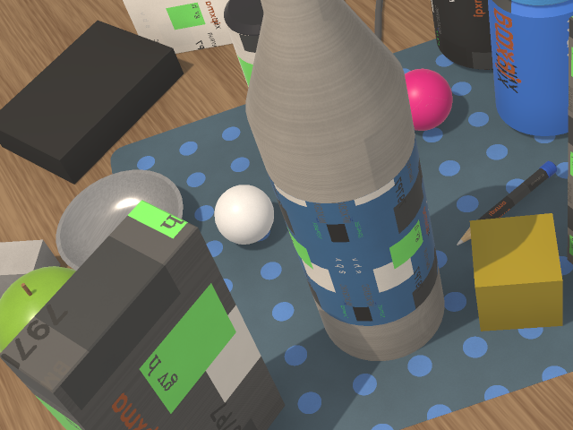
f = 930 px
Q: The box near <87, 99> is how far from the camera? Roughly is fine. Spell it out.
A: seventy-two centimetres
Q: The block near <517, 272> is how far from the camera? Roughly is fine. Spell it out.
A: fifty-one centimetres
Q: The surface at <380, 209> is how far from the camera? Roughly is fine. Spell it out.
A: forty-five centimetres
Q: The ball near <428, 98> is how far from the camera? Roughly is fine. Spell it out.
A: sixty-two centimetres
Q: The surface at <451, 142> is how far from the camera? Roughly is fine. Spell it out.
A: sixty-four centimetres
